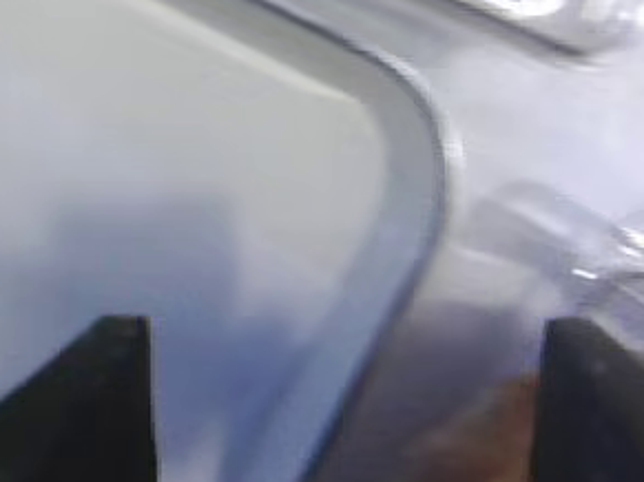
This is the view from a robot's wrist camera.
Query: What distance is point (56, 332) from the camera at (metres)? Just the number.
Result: 0.239
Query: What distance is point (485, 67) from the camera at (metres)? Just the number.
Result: 0.223
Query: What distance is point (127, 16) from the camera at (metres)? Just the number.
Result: 0.227
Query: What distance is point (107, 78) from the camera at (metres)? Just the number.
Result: 0.229
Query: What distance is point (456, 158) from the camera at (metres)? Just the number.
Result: 0.226
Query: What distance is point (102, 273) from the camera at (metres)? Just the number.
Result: 0.236
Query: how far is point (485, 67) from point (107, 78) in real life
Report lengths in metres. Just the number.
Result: 0.080
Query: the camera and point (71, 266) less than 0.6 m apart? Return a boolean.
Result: true
